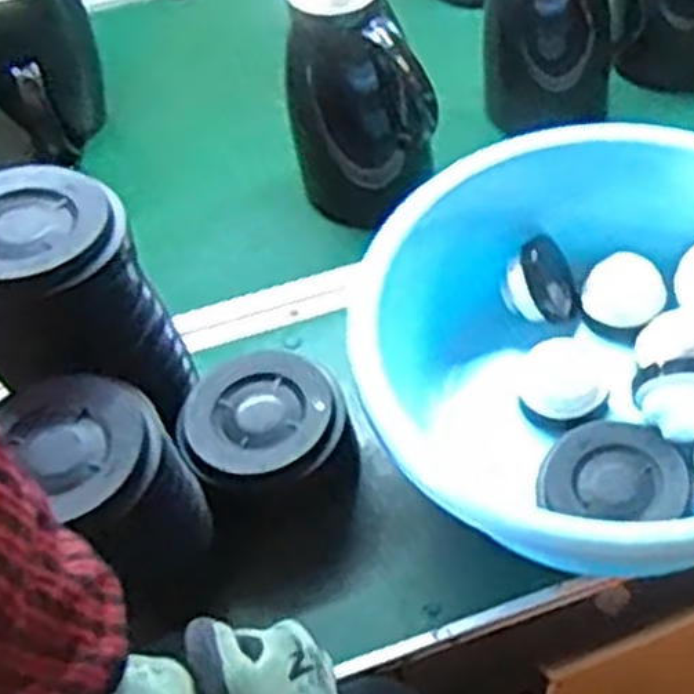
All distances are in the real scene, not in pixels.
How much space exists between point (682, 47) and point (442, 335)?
1.387ft

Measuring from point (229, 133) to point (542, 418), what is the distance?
422 mm

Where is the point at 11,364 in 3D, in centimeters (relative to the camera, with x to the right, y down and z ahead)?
(-21.6, 1.4, 72.7)

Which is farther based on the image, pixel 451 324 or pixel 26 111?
pixel 26 111

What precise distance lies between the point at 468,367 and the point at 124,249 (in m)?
0.316

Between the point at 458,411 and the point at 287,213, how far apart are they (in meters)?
0.296

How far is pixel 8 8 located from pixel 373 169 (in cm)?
32.5

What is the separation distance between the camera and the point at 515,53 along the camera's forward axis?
1.022 meters

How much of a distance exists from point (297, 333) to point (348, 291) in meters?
0.060

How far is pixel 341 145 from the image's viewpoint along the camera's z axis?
990 millimetres

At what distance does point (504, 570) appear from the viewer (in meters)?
0.771

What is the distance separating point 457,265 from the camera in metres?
0.889

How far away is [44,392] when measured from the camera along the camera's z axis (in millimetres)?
687

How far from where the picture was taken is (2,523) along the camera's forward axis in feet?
1.230

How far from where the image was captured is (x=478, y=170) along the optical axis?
842 mm

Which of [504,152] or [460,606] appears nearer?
[460,606]

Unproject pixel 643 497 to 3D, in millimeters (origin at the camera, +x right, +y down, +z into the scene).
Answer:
(231, 117, 770)

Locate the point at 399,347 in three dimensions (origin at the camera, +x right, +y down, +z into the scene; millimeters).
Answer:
(46, 1, 879)

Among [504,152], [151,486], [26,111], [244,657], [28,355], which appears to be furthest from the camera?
[26,111]

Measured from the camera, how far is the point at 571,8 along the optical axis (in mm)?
982

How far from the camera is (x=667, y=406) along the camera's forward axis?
77.9 cm

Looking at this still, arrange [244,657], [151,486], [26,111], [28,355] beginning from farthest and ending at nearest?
1. [26,111]
2. [28,355]
3. [151,486]
4. [244,657]

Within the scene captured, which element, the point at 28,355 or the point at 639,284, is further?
the point at 639,284
